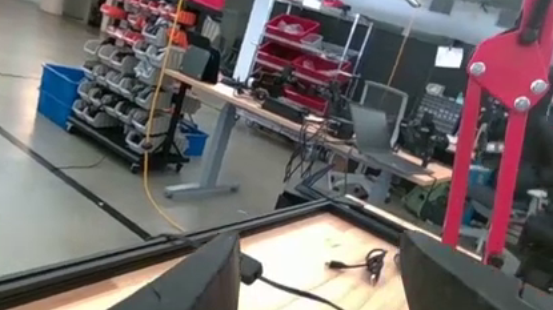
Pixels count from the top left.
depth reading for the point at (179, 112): 3.2 m
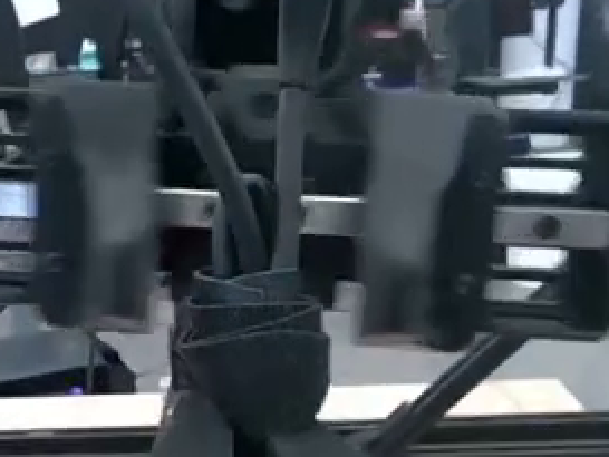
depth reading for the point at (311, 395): 0.1 m
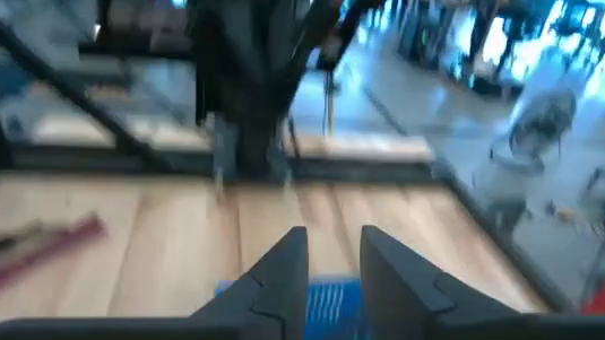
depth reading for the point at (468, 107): 3.9 m
